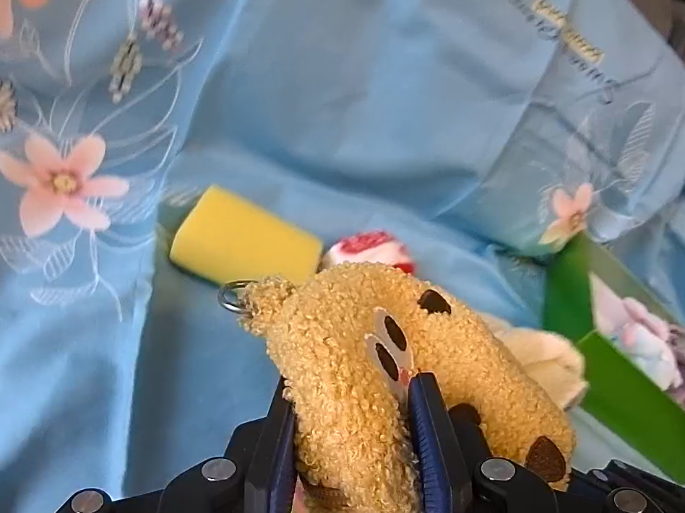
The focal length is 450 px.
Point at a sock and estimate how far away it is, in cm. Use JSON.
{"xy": [371, 250], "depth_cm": 32.9}
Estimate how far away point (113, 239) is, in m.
0.265
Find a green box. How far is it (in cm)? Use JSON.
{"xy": [639, 384], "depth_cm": 33.1}
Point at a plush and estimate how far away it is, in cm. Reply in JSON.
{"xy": [400, 391], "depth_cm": 11.1}
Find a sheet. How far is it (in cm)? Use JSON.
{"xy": [364, 29], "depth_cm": 31.6}
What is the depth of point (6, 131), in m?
0.257
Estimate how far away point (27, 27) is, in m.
0.221
